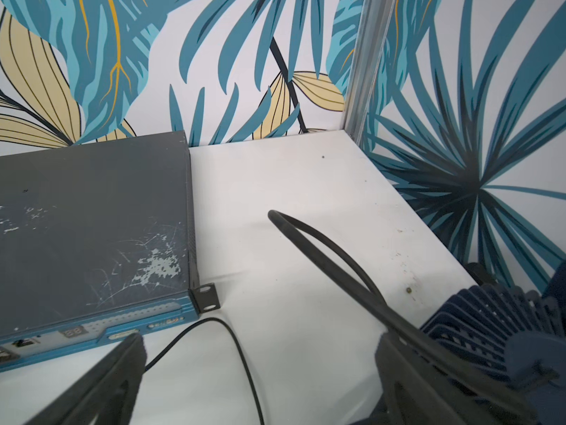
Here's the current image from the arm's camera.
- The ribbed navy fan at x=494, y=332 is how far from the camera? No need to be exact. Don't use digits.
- seventeen centimetres
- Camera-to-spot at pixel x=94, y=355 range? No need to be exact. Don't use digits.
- nineteen centimetres
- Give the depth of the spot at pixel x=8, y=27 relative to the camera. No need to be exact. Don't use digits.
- twenty-nine centimetres
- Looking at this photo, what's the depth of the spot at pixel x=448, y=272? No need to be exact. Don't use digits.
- twenty-seven centimetres
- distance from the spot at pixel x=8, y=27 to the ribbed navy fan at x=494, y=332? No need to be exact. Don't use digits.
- sixty-two centimetres
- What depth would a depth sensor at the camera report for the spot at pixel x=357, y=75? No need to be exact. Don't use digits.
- forty-six centimetres
